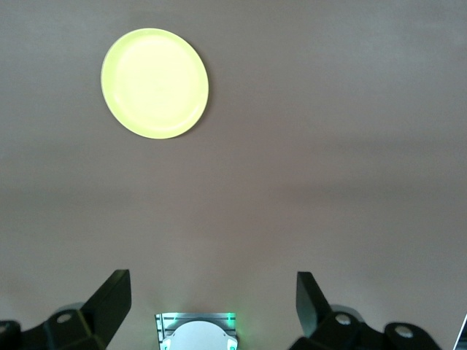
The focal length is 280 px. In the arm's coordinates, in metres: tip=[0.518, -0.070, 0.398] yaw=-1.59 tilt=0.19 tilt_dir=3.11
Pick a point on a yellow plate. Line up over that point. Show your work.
Yellow plate: pixel (155, 83)
Where the gripper would land: (227, 143)
Gap right in the image ≈ -0.128 m
Gap up in the image ≈ 0.113 m
Image right, in the arm's axes = (cos(yaw), sin(yaw)) = (cos(-1.59), sin(-1.59)) = (-0.019, -1.000)
Image up, in the arm's axes = (-sin(yaw), cos(yaw)) = (1.000, -0.019)
Move = gap right × image right + gap up × image up = -0.128 × (-0.019, -1.000) + 0.113 × (1.000, -0.019) = (0.115, 0.126) m
New position = tip + move = (0.518, -0.070) + (0.115, 0.126) = (0.633, 0.056) m
Length of the move = √(0.115² + 0.126²) = 0.171 m
Lined up before moving (within 0.02 m)? 0.171 ≥ 0.02, so no
